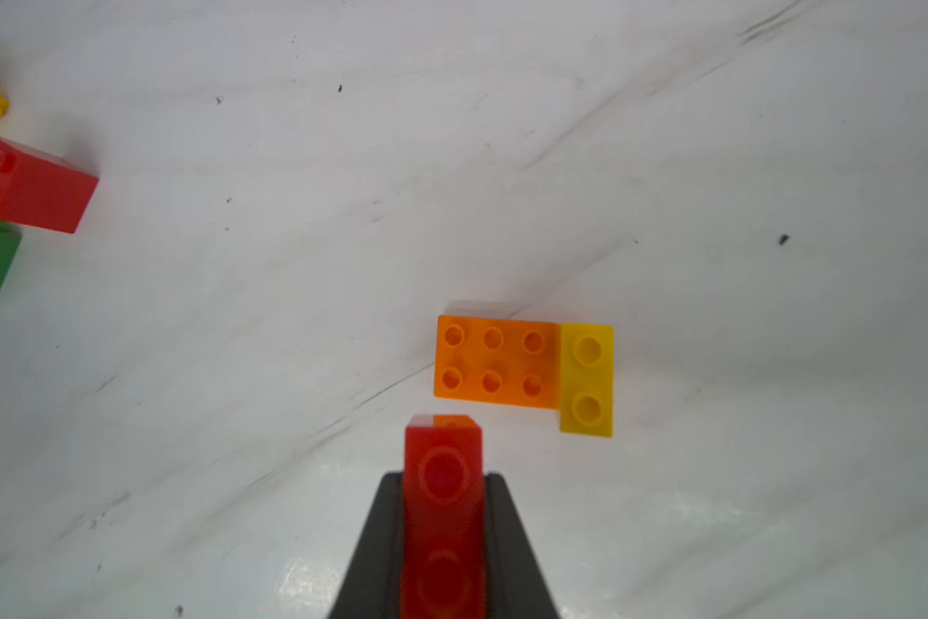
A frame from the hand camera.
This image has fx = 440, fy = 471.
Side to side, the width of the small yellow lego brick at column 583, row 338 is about 16 mm.
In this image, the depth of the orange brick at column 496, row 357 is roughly 176 mm.
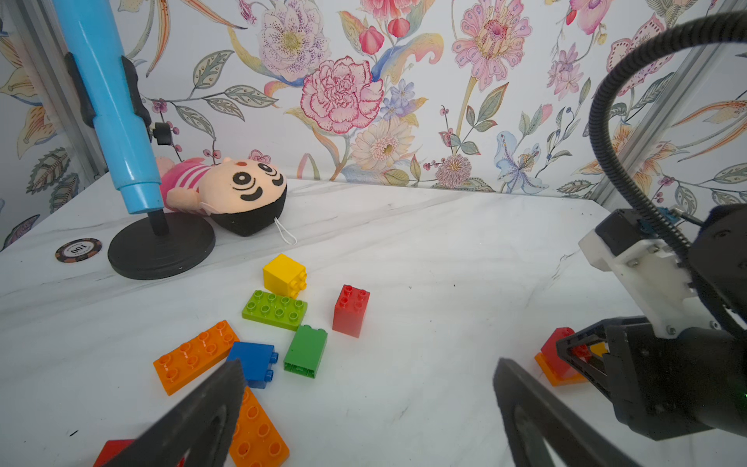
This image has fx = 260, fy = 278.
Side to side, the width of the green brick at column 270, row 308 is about 31 mm.
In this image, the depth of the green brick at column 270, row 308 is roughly 289 mm.
